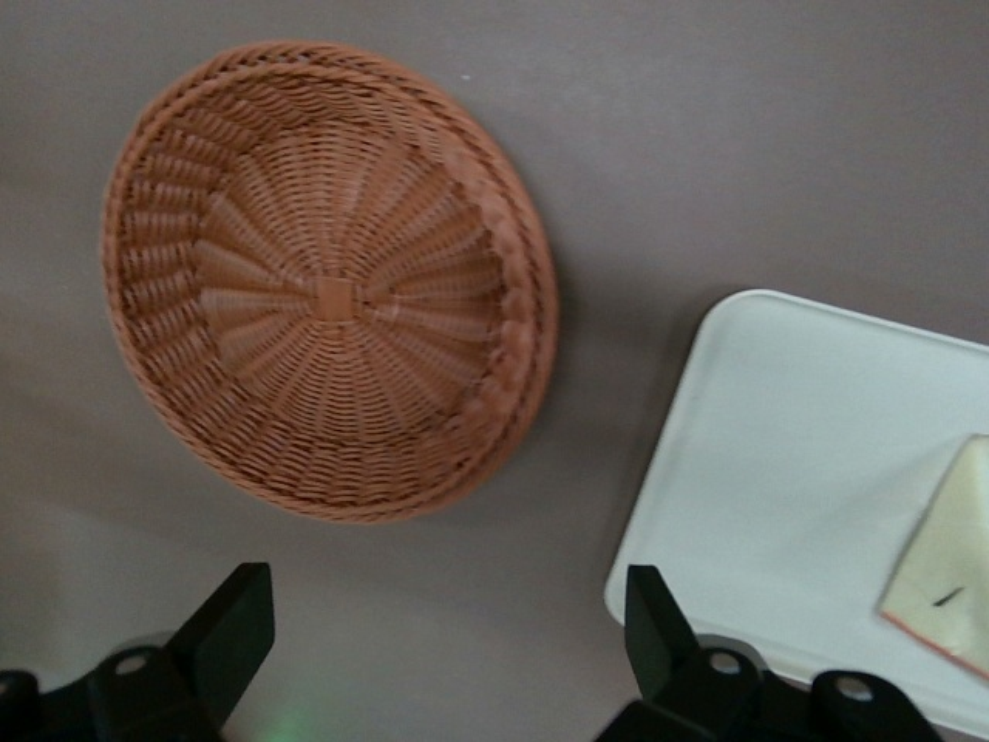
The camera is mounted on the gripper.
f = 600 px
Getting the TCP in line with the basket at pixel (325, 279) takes ten centimetres left and eight centimetres up.
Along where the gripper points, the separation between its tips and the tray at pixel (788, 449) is twenty-three centimetres.
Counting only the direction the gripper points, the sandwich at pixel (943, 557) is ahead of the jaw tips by twenty-two centimetres.
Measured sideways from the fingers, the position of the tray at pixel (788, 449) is twenty centimetres right.
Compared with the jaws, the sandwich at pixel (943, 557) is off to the right.
